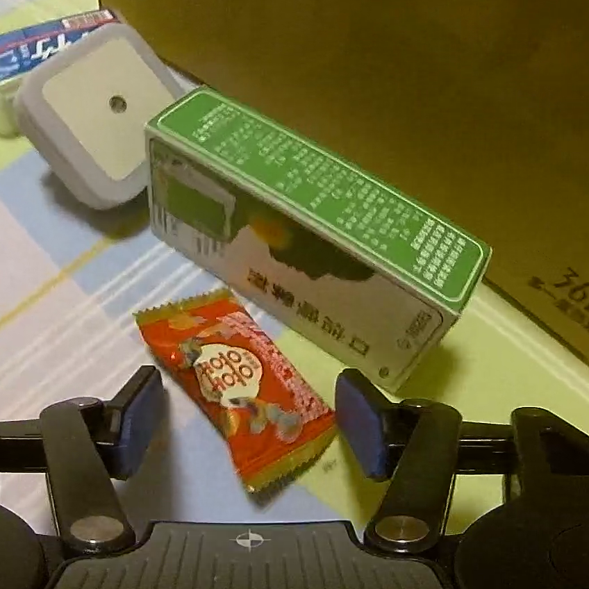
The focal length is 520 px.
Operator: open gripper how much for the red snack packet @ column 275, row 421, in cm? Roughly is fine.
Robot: 3
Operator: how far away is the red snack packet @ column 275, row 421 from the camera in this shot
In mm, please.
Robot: 152
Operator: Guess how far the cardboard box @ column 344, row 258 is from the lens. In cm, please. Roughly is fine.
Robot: 15
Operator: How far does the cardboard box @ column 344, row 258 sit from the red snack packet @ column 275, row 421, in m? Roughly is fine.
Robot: 0.05
